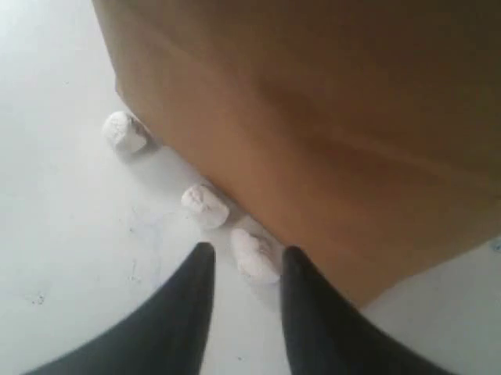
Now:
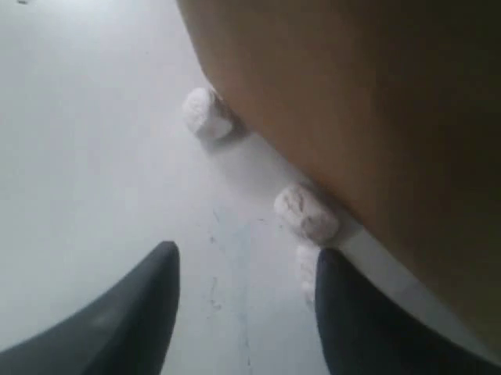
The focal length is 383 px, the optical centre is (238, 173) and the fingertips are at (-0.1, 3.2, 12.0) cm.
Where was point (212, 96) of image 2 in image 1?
[129, 119]
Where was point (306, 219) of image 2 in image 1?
[205, 207]
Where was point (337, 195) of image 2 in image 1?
[227, 188]
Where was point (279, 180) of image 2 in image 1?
[185, 181]
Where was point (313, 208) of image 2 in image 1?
[210, 199]
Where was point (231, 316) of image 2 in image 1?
[148, 287]
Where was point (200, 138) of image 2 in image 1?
[118, 150]
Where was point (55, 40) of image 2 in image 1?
out of view
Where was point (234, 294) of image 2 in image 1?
[150, 271]
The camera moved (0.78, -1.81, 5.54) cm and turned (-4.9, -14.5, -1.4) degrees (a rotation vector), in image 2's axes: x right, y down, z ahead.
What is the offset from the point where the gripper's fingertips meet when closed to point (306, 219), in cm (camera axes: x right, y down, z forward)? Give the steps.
In image 1: (205, 207)
Lens distortion: small
Corrected for the turn = (205, 207) rotated by (4.9, 14.5, 1.4) degrees = (302, 175)
Shift in y = 175 - 219 = -44 px
Pixels from centre = 175 - 173 = 2 px
Depth = (focal length × move down - pixels from centre × move ahead) / shift = (383 × (-1.81) - 2 × 5.54) / (-44) = (-693.23 - 11.08) / (-44) = -704.31 / (-44) = 16.0 cm
Right of the camera = (x - centre x) × depth / focal length = (306 - 238) × 16.0 / 383 = 2.8 cm
Down from the camera = (y - centre y) × depth / focal length = (219 - 173) × 16.0 / 383 = 1.9 cm
Offset = (right, down, depth) - fingertips = (2.8, 1.9, 16.0) - (-0.1, 3.2, 12.0) = (2.9, -1.3, 4.0) cm
Between the fingers? no
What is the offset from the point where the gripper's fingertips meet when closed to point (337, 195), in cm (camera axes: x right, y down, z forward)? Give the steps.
In image 1: (227, 188)
Lens distortion: small
Corrected for the turn = (227, 188) rotated by (4.9, 14.5, 1.4) degrees = (325, 156)
Shift in y = 156 - 195 = -39 px
Pixels from centre = 156 - 173 = -17 px
Depth = (focal length × move down - pixels from centre × move ahead) / shift = (383 × (-1.81) - (-17) × 5.54) / (-39) = (-693.23 - (-94.18)) / (-39) = -599.05 / (-39) = 15.4 cm
Right of the camera = (x - centre x) × depth / focal length = (337 - 238) × 15.4 / 383 = 4.0 cm
Down from the camera = (y - centre y) × depth / focal length = (195 - 173) × 15.4 / 383 = 0.9 cm
Offset = (right, down, depth) - fingertips = (4.0, 0.9, 15.4) - (-0.1, 3.2, 12.0) = (4.1, -2.3, 3.4) cm
Between the fingers? no
